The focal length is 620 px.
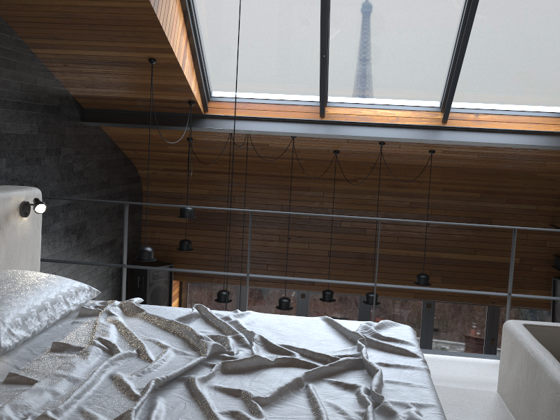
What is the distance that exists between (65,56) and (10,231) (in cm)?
321

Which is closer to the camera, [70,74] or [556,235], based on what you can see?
[70,74]

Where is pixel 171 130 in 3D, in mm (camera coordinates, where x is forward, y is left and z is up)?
(7388, 1301, 954)

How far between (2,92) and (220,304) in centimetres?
537

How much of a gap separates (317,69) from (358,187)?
266cm

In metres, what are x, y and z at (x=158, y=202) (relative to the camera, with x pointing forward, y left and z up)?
(9.24, 1.82, 0.12)

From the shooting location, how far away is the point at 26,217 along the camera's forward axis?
318cm

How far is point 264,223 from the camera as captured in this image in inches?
359

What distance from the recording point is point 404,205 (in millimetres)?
8846

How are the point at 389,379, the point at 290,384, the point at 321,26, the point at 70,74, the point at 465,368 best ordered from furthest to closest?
the point at 70,74
the point at 321,26
the point at 465,368
the point at 389,379
the point at 290,384

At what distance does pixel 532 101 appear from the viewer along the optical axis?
649 cm

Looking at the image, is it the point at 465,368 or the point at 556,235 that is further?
the point at 556,235

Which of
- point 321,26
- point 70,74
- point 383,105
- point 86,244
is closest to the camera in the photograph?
point 321,26

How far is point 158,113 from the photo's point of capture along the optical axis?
22.6ft

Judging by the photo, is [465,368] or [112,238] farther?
[112,238]

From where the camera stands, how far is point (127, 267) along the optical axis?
460 cm

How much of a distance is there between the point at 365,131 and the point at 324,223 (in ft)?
8.51

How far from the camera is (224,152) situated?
7.98 metres

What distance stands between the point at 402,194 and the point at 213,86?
333 cm

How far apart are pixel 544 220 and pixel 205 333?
24.2 feet

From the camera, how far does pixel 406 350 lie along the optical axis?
7.90 feet

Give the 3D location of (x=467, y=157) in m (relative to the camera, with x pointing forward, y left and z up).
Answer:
(7.40, -2.25, 0.63)

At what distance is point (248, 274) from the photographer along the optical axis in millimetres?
4536
